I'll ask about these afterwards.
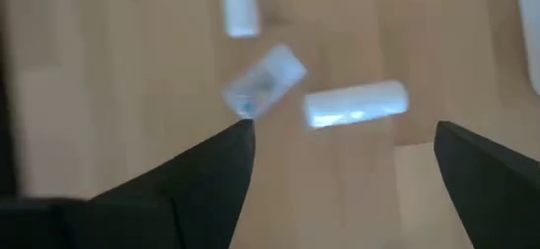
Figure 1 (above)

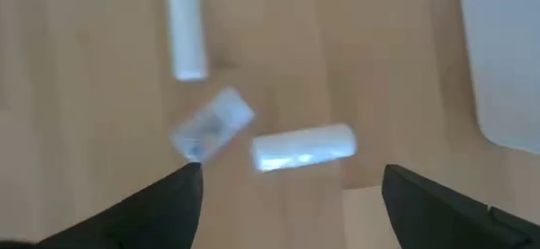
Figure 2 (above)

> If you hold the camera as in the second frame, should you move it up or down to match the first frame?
down
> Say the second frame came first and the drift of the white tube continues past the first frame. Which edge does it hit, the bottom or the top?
the top
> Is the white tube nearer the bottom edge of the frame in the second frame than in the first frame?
yes
